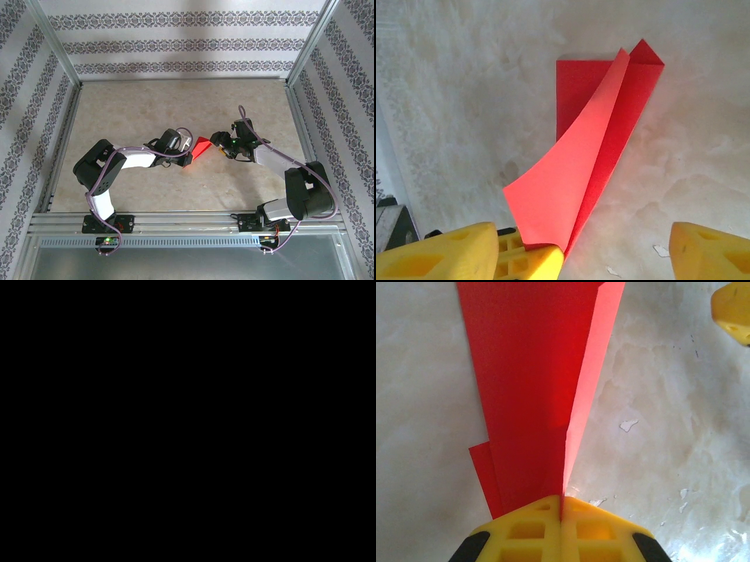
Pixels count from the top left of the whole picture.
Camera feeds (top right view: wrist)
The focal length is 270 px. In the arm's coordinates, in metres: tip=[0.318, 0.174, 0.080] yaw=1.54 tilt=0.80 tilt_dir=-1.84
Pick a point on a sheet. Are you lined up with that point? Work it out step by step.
Sheet: pixel (631, 102)
Where the gripper would land if lowered straight down: (679, 174)
Gap right in the picture ~ -0.030 m
Gap up in the picture ~ 0.035 m
Picture right, in the arm's axes = (cos(yaw), sin(yaw)) = (cos(1.54), sin(1.54)) = (0.031, 1.000)
Picture up, in the arm's axes = (-sin(yaw), cos(yaw)) = (-1.000, 0.031)
Move = gap right * picture right + gap up * picture up = -0.030 * (0.031, 1.000) + 0.035 * (-1.000, 0.031) = (-0.036, -0.029) m
Goal = tip + move = (0.318, 0.174) + (-0.036, -0.029) = (0.282, 0.145) m
Length of the move = sqrt((-0.036)**2 + (-0.029)**2) = 0.046 m
Lined up (within 0.02 m)? 0.046 >= 0.02, so no
